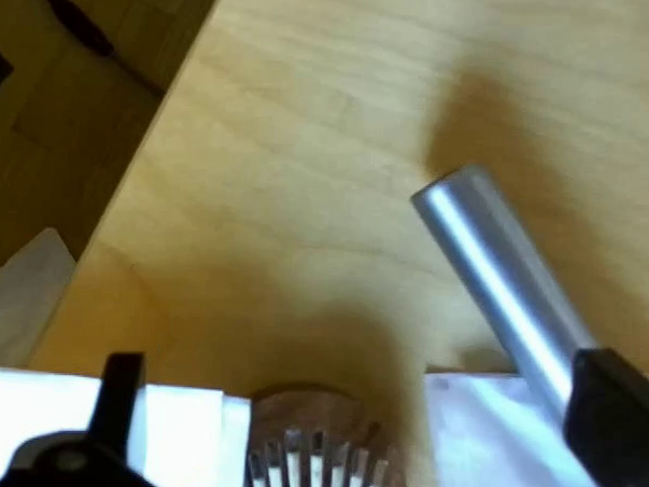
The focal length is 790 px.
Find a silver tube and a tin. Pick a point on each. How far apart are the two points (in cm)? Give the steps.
Silver tube: at (502, 276), depth ≈ 20.3 cm
Tin: at (321, 470), depth ≈ 19.4 cm
Offset across the image ≈ 6.7 cm
Depth offset = 20.3 - 19.4 = 0.9 cm
Straight-line distance = √(offset across the image² + depth offset²) = √(6.7² + 0.9²) = 6.8 cm
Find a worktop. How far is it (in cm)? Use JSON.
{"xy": [595, 29], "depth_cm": 22.8}
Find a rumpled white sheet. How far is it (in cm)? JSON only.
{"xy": [478, 470], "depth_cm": 20.7}
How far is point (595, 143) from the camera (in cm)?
22.5
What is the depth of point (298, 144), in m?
0.22
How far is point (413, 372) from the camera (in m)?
0.22
